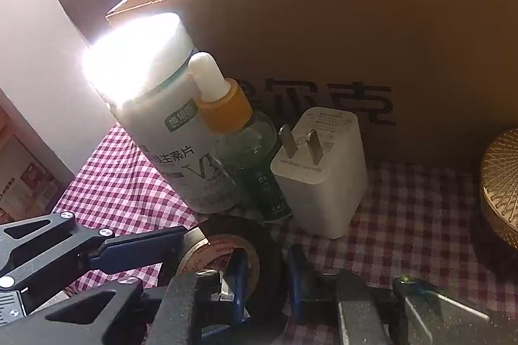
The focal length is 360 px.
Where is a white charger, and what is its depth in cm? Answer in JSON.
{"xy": [319, 168], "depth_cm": 13.8}
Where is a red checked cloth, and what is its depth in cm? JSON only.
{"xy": [410, 223], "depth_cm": 15.6}
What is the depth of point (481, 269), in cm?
12.9
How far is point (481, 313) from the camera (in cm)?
6.9
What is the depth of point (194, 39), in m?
0.16
